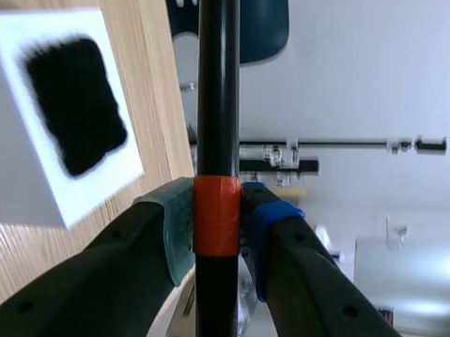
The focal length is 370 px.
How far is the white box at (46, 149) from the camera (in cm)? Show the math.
Real size ≈ 15.2 cm
Edges: (11, 11), (66, 227)
Size in the image = √((66 − 11)² + (227 − 11)²) = 223 px
Depth = focal length × real size / size in the image = 370 × 15.2 / 223 = 25.2 cm
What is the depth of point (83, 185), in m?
0.294
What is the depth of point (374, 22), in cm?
138.5
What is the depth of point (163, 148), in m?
0.553
